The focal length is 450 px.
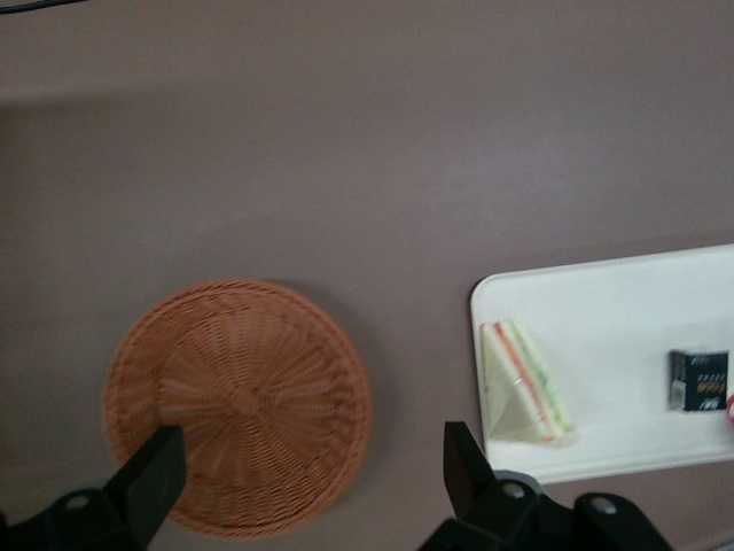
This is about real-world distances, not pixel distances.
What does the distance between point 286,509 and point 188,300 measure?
26.1cm

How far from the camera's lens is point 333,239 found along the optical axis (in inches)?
20.99

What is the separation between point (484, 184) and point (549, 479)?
1.230 feet

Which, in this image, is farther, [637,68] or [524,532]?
[637,68]

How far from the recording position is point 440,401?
0.549 m

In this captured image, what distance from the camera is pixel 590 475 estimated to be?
55.4cm

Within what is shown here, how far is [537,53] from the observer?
1.724ft

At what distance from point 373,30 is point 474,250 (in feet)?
0.939

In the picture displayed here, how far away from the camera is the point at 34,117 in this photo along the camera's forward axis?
51.8 centimetres

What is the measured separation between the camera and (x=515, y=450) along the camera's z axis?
550mm

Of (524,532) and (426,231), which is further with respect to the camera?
(426,231)

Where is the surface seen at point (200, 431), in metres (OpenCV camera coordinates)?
(-0.204, 0.179, 0.531)

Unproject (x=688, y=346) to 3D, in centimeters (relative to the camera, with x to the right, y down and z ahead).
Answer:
(39.5, 8.0, 54.7)

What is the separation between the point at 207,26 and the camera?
20.35 inches

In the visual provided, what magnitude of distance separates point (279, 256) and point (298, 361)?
126 millimetres

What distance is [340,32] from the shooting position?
0.520 meters
